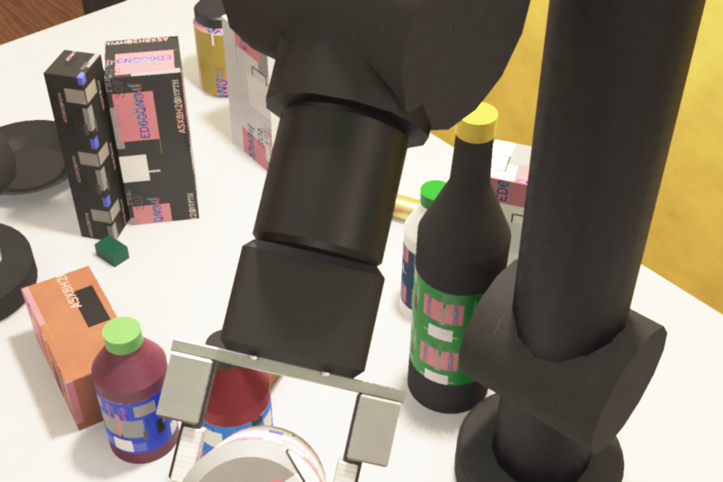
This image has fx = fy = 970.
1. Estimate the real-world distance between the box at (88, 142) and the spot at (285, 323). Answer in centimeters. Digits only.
58.8
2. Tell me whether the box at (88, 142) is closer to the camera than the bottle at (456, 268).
No.
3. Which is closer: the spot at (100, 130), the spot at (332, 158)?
spot at (332, 158)
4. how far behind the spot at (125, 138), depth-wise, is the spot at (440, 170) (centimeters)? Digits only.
15.9
